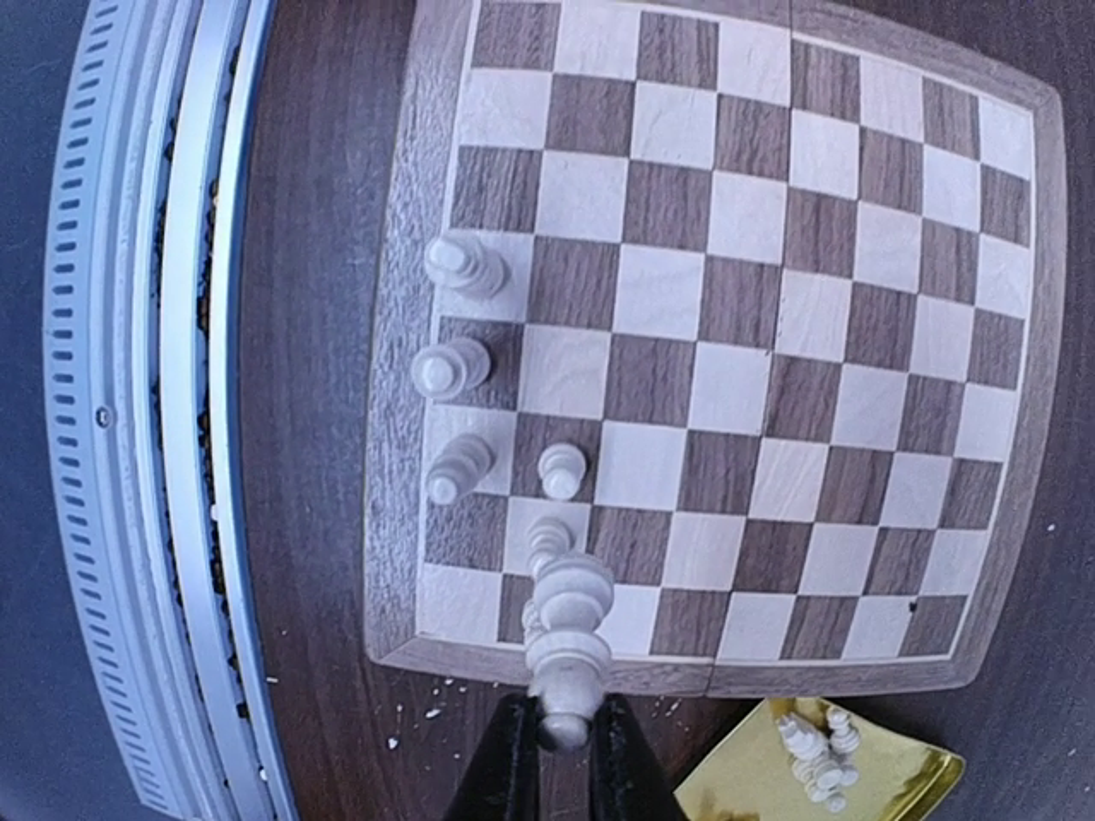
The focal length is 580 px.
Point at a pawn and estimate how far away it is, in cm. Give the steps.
Position in the image: (466, 460)
Opposite edges: (441, 454), (475, 487)
Apparent span = sqrt((475 - 441)**2 + (487 - 454)**2) = 47 px
Actual span ~ 1.5 cm
Depth = focal length * actual span / apparent span = 580 * 1.5 / 47 = 18.5 cm
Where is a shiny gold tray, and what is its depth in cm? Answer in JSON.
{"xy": [743, 782], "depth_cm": 25.1}
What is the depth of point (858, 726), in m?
0.244
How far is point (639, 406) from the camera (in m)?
0.200
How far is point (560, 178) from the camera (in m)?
0.189
